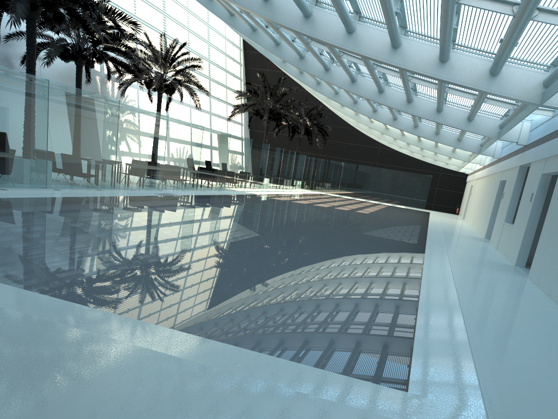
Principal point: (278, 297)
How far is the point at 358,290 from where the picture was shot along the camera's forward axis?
6771mm

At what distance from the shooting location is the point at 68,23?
1741cm

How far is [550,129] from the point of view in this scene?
11.3 metres

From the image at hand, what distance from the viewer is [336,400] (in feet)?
10.8

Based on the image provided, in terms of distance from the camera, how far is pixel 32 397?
268 centimetres

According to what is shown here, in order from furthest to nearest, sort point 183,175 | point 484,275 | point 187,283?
point 183,175
point 484,275
point 187,283

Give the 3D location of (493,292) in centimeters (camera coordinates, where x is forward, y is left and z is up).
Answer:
(797, -361, 9)

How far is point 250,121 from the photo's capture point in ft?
102

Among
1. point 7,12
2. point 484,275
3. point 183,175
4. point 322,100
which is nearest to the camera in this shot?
point 484,275

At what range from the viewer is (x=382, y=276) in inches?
317

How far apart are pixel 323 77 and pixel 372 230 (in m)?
5.25

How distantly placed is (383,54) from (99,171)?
29.3 ft

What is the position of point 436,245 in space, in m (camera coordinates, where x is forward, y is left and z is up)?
(14.04, -4.64, 1.56)

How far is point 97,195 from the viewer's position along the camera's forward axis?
1302cm

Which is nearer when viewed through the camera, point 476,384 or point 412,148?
point 476,384

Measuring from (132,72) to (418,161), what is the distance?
25.1 m

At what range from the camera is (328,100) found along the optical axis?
2721 cm

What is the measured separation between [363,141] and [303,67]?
81.7 feet

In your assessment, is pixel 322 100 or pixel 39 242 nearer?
pixel 39 242

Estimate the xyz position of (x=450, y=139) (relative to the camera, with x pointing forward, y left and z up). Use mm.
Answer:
(20257, -7307, 6732)

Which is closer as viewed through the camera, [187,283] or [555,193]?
[187,283]

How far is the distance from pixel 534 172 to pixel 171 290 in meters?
10.8

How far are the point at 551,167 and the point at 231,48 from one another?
33.8 m
